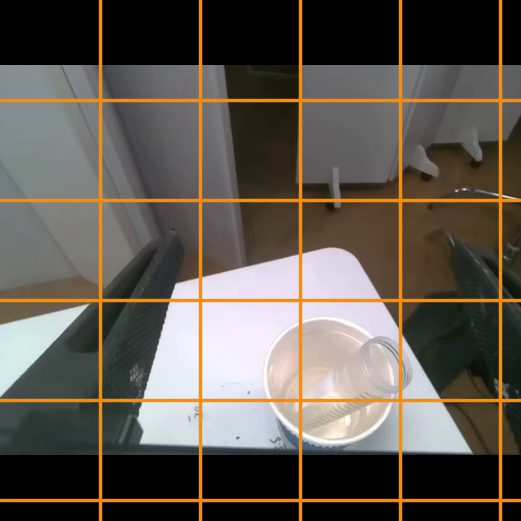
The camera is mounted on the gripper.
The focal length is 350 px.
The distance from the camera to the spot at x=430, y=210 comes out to 54.4 in.
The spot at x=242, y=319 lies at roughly 12.8 in from the camera.
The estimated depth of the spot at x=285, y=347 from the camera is 8.3 in.
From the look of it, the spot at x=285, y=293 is 13.5 in from the camera.
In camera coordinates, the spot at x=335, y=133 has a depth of 50.8 in.
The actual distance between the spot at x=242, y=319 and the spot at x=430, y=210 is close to 51.0 in.
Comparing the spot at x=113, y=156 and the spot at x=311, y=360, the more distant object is the spot at x=113, y=156.
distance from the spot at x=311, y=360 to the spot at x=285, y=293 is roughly 5.2 in
